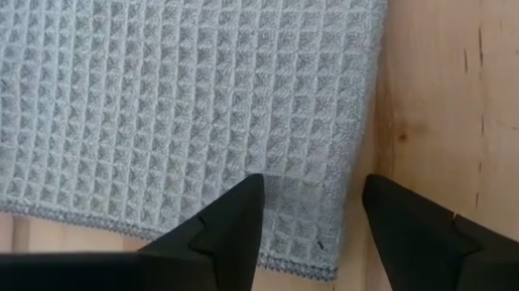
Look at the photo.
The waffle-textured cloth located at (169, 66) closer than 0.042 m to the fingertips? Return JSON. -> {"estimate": false}
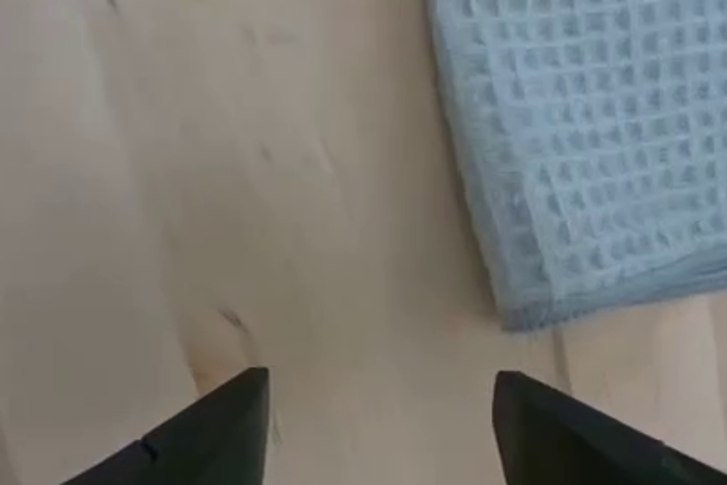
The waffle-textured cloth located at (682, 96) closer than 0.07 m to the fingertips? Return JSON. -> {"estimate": false}
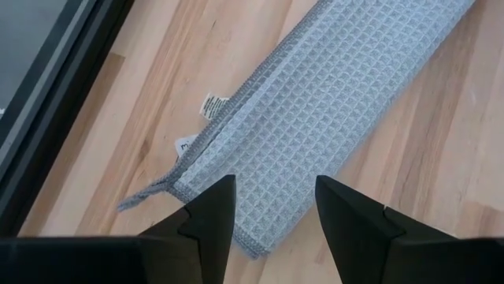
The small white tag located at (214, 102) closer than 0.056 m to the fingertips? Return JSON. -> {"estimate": false}
